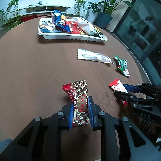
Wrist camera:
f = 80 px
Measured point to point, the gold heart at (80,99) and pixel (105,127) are 2.4 in apart.
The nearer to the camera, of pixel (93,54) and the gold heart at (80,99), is the gold heart at (80,99).
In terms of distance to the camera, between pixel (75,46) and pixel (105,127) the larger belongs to pixel (75,46).
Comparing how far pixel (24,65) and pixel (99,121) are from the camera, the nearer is pixel (99,121).
